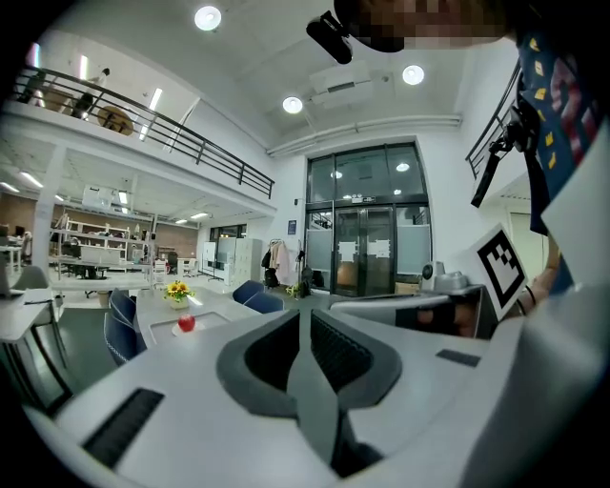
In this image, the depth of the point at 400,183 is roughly 341.9 cm.
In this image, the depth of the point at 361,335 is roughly 7.0 cm.
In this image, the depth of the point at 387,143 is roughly 351.9 cm.
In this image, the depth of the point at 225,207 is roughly 429.1 cm.
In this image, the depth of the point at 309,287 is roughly 390.1 cm.
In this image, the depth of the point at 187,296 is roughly 77.2 cm.
